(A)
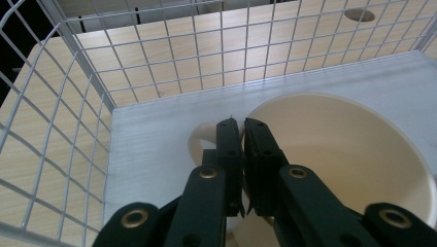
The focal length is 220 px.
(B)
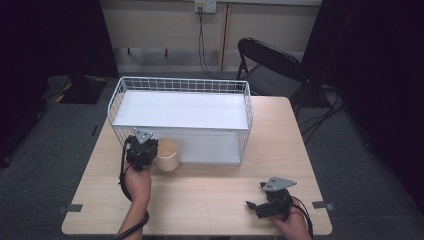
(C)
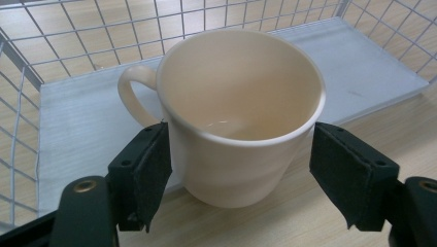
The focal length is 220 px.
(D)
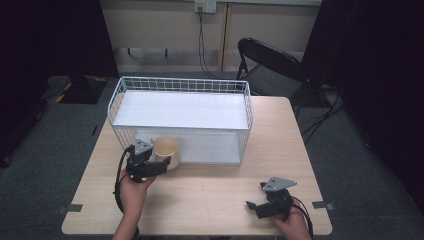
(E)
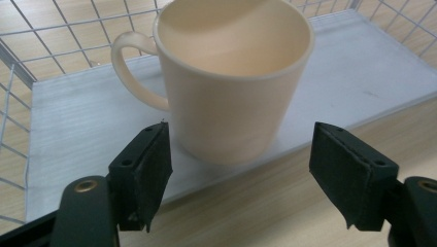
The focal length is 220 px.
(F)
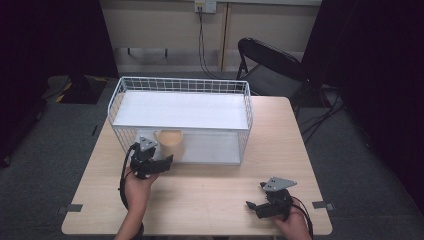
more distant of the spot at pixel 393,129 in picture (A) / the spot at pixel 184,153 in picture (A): the spot at pixel 184,153 in picture (A)
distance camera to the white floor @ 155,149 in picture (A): 21.3 centimetres
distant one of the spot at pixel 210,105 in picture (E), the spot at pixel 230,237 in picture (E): the spot at pixel 230,237 in picture (E)
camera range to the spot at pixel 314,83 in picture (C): 11.1 centimetres
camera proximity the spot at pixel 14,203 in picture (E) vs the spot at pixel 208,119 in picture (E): the spot at pixel 208,119 in picture (E)
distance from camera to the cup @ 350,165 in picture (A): 17.3 centimetres
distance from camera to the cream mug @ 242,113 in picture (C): 19.0 centimetres
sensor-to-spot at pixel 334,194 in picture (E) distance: 8.7 centimetres
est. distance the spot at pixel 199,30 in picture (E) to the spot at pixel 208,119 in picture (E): 6.4 centimetres
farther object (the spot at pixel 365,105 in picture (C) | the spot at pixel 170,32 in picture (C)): the spot at pixel 170,32 in picture (C)
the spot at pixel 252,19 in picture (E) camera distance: 14.6 centimetres
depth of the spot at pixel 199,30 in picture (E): 14.7 centimetres
